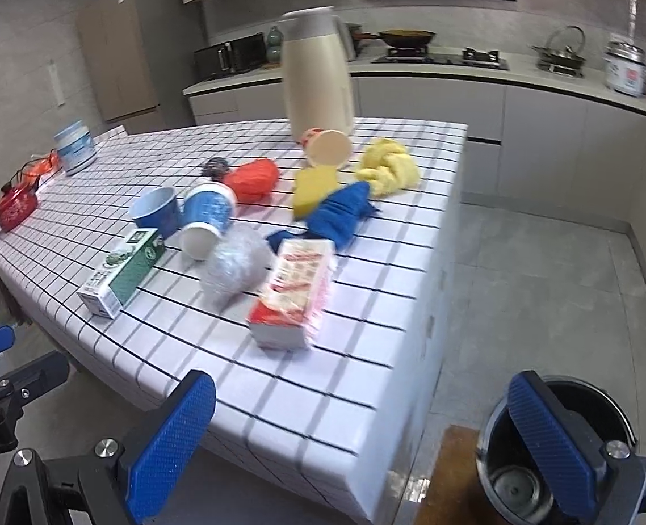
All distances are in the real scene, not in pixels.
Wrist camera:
- range pixel (104, 43) to pixel (238, 104): 1.3 meters.
- pixel (238, 104) camera depth: 2.1 meters.
- camera depth of pixel (491, 349): 1.2 meters.
